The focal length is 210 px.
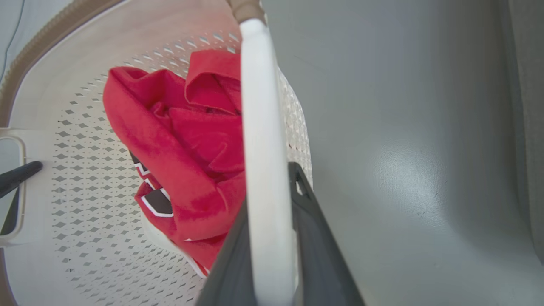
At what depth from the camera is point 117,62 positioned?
0.560 ft

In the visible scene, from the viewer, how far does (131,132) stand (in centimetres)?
15.4

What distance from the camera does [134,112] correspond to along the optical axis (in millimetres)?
152

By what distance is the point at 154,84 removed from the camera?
0.535 ft

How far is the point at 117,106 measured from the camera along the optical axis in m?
0.153
